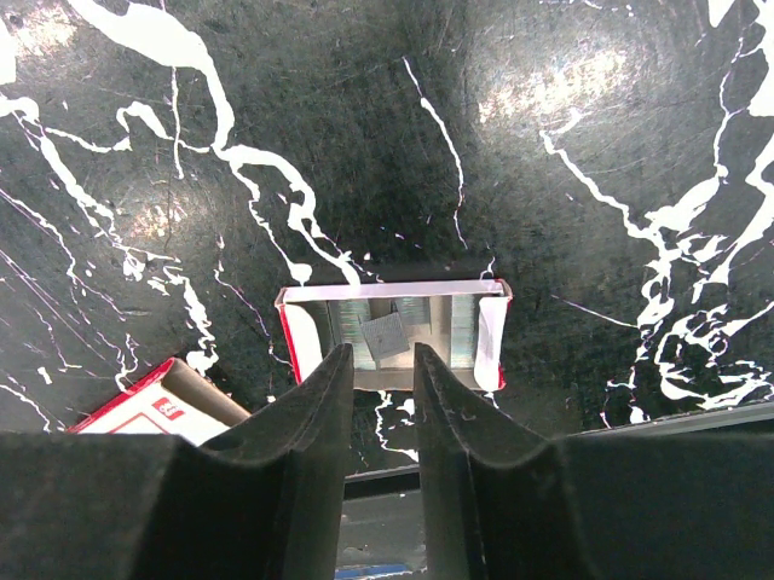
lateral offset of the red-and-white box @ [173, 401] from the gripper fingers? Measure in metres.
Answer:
Approximately 0.074 metres left.
